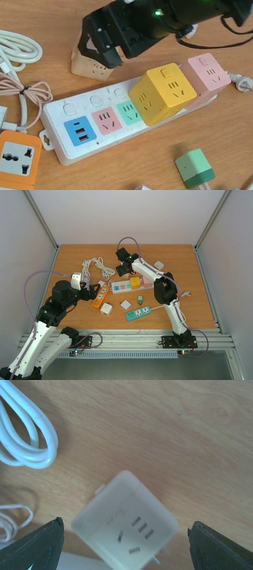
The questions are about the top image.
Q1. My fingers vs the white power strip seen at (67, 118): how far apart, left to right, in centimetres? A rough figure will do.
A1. 6 centimetres to the left

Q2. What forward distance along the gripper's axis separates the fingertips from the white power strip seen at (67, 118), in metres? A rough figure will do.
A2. 0.24 metres

